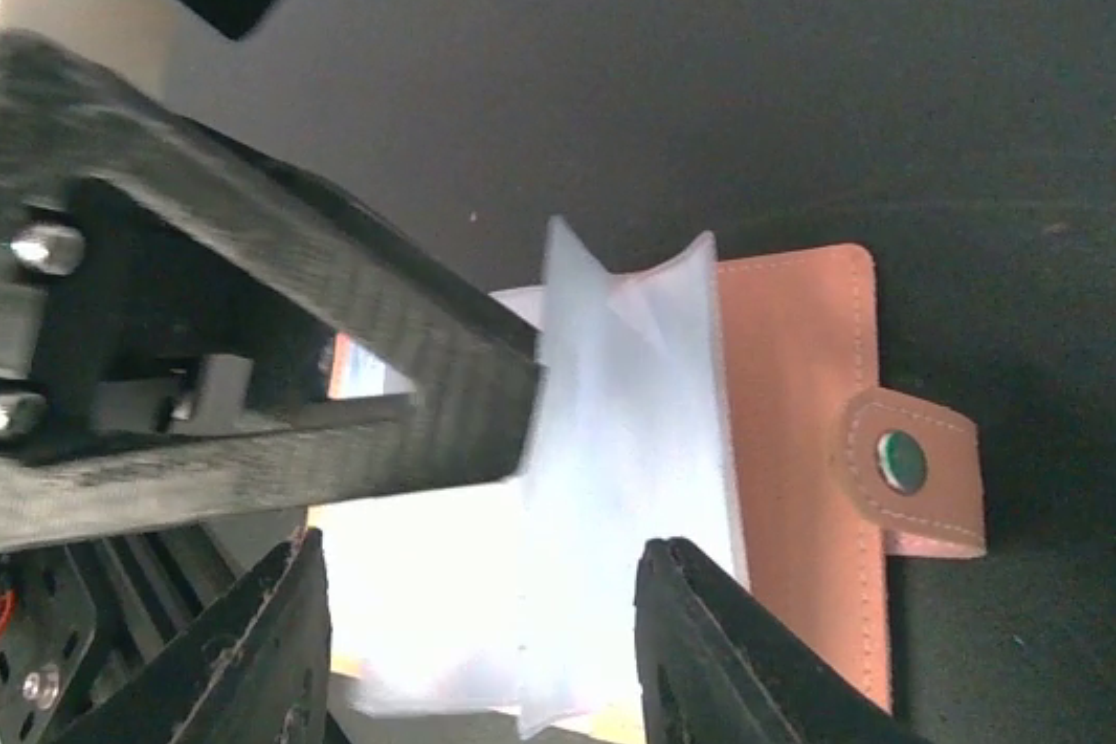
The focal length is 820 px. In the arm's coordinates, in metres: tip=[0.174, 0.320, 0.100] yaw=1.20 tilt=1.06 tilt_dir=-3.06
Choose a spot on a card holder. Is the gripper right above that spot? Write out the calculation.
Card holder: at (855, 472)
Where the gripper would land: (770, 628)
Offset right in the picture ≈ 0.030 m
Offset up in the picture ≈ 0.018 m
Picture right, in the arm's axes = (cos(yaw), sin(yaw)) = (cos(1.20), sin(1.20)) = (0.362, 0.932)
Picture up, in the arm's axes = (-sin(yaw), cos(yaw)) = (-0.932, 0.362)
Move = offset right · picture right + offset up · picture up = 0.030 · (0.362, 0.932) + 0.018 · (-0.932, 0.362) = (-0.006, 0.034) m
New position = tip + move = (0.174, 0.320) + (-0.006, 0.034) = (0.168, 0.354) m
Length of the move = √((-0.006)² + 0.034²) = 0.035 m
Lined up (within 0.02 m)? 0.035 ≥ 0.02, so no
